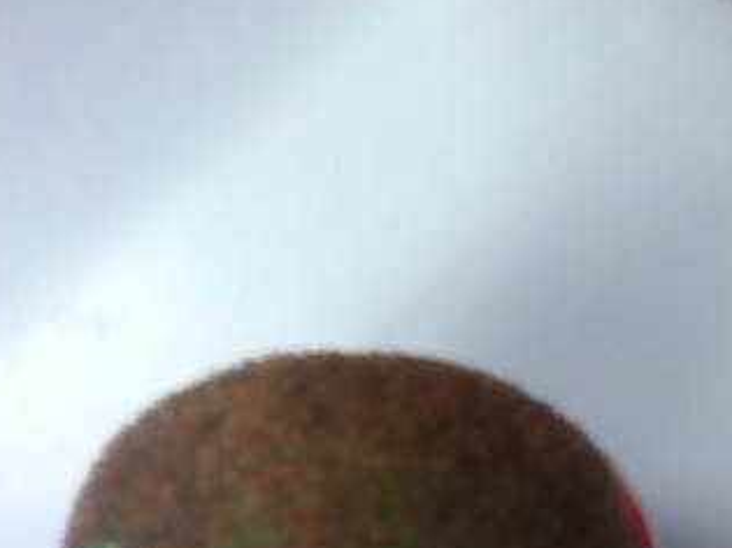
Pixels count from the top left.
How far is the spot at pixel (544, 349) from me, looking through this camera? 23.6 cm
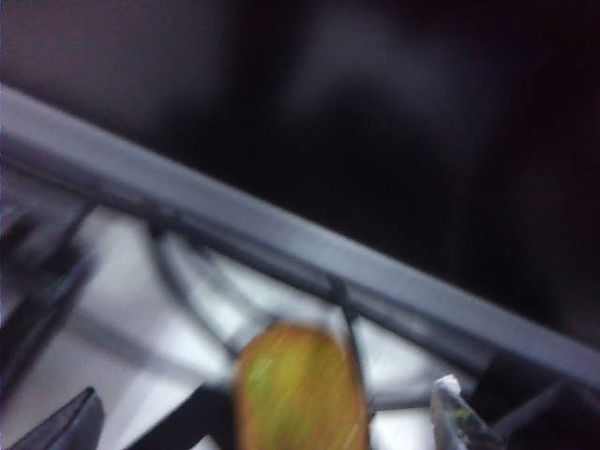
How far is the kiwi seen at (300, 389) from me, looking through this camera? 17.3 cm
